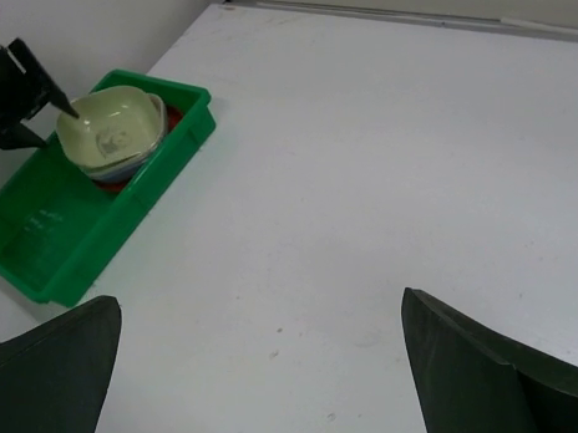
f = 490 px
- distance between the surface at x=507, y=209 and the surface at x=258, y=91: 41.5 cm
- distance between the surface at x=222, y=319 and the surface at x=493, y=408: 48.7 cm
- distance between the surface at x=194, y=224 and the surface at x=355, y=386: 30.6 cm
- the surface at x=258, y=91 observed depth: 76.7 cm
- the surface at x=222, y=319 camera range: 55.3 cm
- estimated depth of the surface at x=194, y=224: 65.0 cm
